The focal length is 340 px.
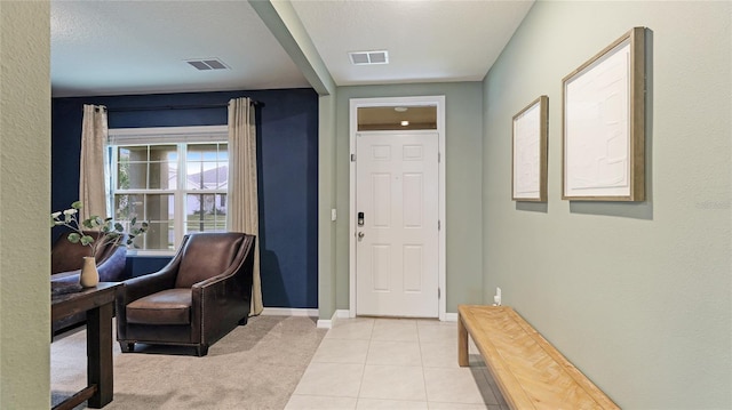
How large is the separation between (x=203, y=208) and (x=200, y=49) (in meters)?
1.87

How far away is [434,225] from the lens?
3.63 meters

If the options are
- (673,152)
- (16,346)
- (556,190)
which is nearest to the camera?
(16,346)

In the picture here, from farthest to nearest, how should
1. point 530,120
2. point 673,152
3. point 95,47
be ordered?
1. point 95,47
2. point 530,120
3. point 673,152

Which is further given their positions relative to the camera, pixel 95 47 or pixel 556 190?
pixel 95 47

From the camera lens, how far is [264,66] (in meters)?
3.32

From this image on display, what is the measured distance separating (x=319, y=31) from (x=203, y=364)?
2.67 metres

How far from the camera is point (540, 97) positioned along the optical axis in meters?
1.99

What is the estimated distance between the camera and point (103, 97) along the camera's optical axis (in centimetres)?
412

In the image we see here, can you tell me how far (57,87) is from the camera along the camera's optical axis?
3828 millimetres

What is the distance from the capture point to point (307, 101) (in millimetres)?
3859

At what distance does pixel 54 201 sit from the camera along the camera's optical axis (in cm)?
418

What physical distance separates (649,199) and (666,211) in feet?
0.26

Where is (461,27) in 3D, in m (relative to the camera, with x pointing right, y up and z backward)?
(0.69, 1.27, -2.46)

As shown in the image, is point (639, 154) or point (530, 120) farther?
point (530, 120)

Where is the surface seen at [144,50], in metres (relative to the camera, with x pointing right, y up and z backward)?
(-1.94, 1.35, -3.00)

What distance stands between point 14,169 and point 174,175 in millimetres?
3928

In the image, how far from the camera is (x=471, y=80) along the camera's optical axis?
350cm

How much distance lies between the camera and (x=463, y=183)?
3.58 m

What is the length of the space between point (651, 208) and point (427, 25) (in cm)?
189

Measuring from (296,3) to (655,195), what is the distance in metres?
2.15

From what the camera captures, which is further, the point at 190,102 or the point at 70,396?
the point at 190,102

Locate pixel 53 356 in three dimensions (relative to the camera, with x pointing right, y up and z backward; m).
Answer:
(-2.51, -1.22, -2.74)
